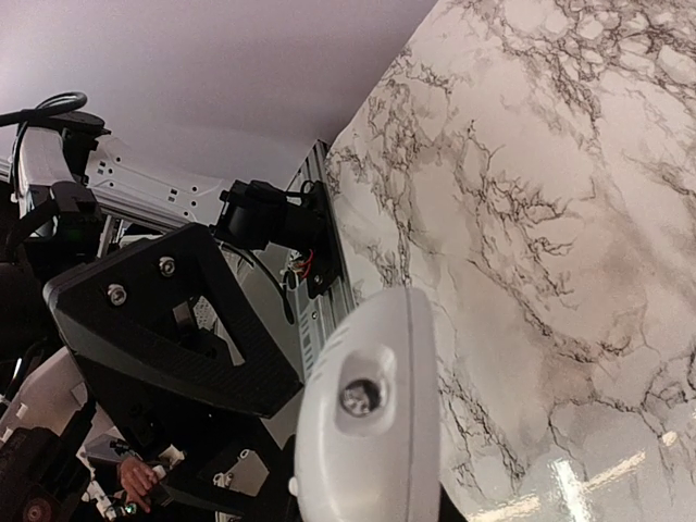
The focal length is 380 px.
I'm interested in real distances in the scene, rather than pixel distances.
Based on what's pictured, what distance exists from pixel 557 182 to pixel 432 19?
1.149 feet

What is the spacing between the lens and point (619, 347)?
16.8 cm

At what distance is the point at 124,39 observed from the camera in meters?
0.46

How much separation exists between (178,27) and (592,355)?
0.64 meters

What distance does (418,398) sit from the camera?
69 mm

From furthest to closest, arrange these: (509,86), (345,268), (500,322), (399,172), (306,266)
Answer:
(306,266), (345,268), (399,172), (509,86), (500,322)

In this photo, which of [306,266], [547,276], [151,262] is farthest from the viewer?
[306,266]

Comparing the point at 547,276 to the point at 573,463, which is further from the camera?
the point at 547,276

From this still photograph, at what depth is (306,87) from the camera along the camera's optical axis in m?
0.59

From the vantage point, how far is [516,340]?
0.766 feet

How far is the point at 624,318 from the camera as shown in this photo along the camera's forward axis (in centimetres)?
17.0

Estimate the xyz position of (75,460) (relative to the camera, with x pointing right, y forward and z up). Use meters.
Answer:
(-0.104, 0.107, -0.079)

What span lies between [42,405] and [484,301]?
280 mm

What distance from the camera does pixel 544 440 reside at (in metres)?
0.19

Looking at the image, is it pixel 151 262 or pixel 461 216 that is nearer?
pixel 151 262

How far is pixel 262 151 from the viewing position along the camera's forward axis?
0.68m

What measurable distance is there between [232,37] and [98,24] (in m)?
0.23

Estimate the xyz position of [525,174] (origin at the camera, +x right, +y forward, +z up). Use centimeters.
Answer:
(14.4, 26.2, 6.5)

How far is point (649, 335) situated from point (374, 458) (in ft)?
0.61

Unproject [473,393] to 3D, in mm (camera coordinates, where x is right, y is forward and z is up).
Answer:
(98, 250, -98)

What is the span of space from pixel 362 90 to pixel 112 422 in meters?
0.61

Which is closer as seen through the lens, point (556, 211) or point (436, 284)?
point (556, 211)

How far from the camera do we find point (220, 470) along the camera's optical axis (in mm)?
161
